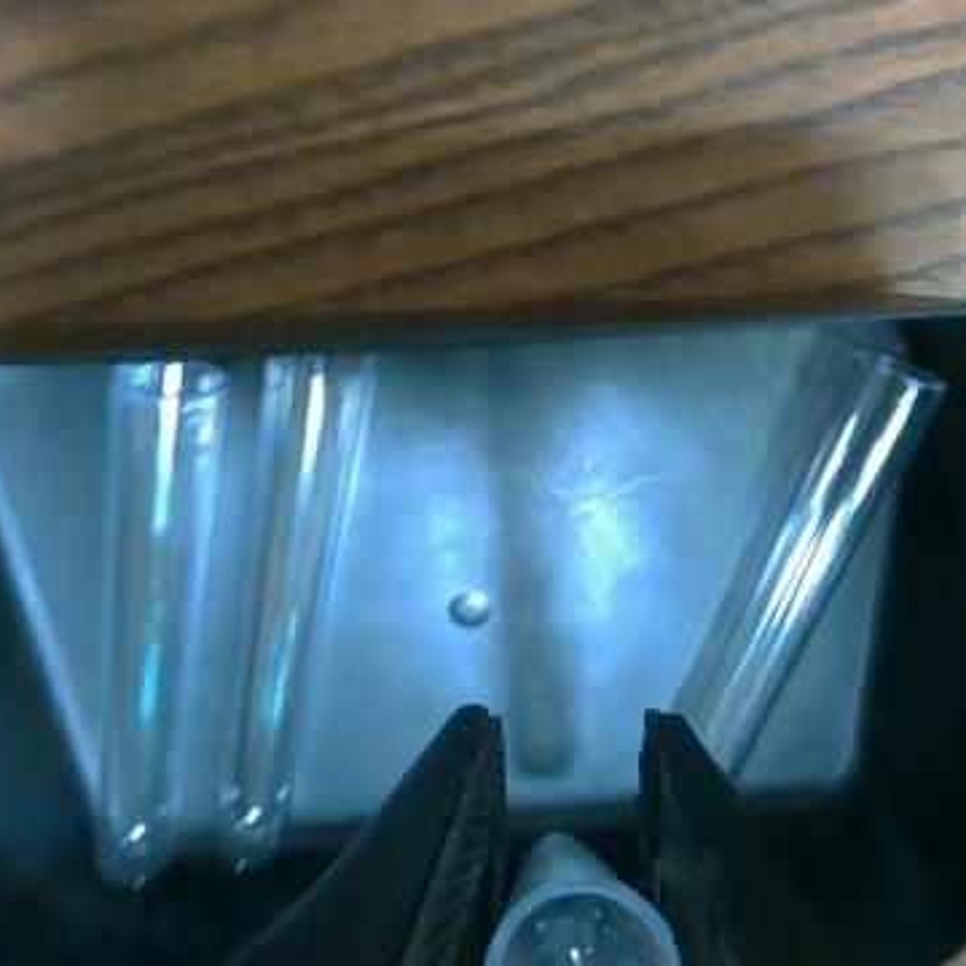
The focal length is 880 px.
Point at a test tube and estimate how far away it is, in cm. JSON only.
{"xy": [165, 393], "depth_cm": 14.8}
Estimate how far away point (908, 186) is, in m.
0.145
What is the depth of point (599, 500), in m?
0.162
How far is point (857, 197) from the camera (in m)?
0.145
